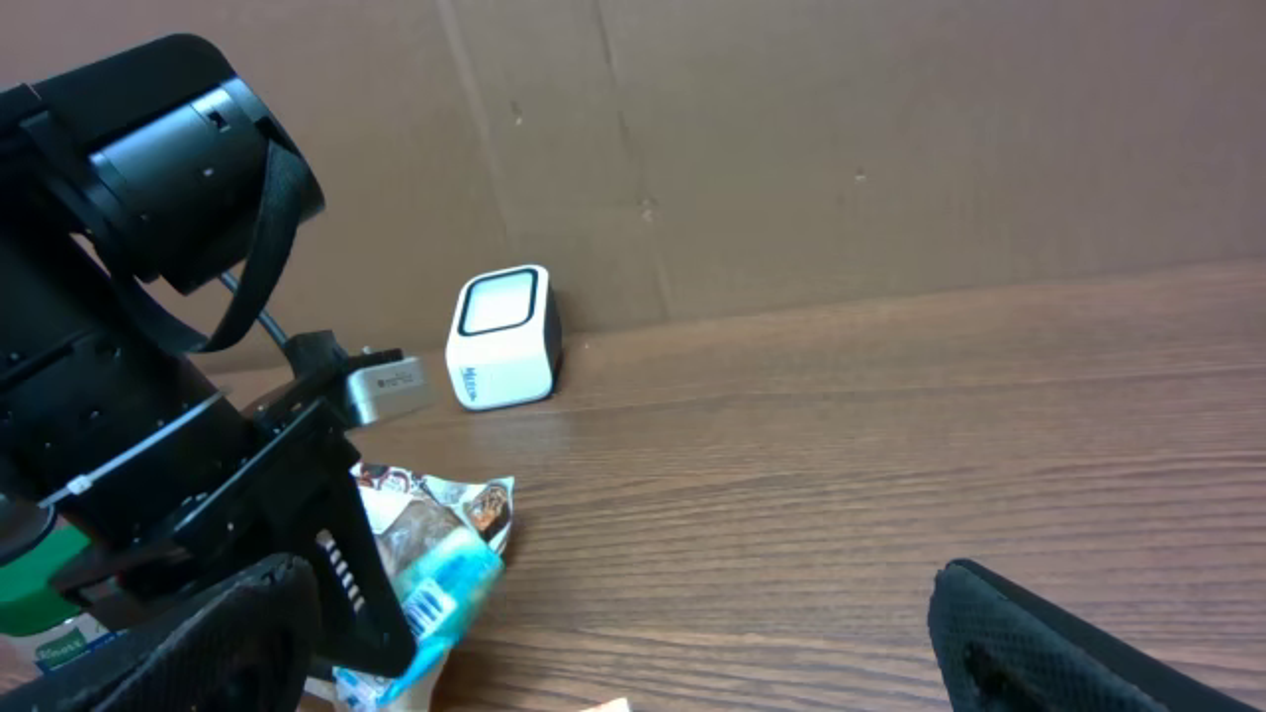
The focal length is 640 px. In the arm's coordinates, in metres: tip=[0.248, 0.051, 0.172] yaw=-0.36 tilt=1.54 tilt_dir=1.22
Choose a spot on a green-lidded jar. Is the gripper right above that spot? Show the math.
Green-lidded jar: at (50, 631)
Where the gripper would land: below the picture
Gap right in the picture ≈ -0.330 m
Gap up in the picture ≈ 0.155 m
Picture right, in the arm's axes = (cos(yaw), sin(yaw)) = (cos(-0.36), sin(-0.36)) = (0.936, -0.352)
Picture up, in the arm's axes = (-sin(yaw), cos(yaw)) = (0.352, 0.936)
Move = gap right × picture right + gap up × picture up = -0.330 × (0.936, -0.352) + 0.155 × (0.352, 0.936) = (-0.254, 0.261) m
New position = tip + move = (0.248, 0.051) + (-0.254, 0.261) = (-0.006, 0.312) m
Distance to move = √((-0.254)² + 0.261²) = 0.364 m
Lined up (within 0.02 m)? 0.364 ≥ 0.02, so no
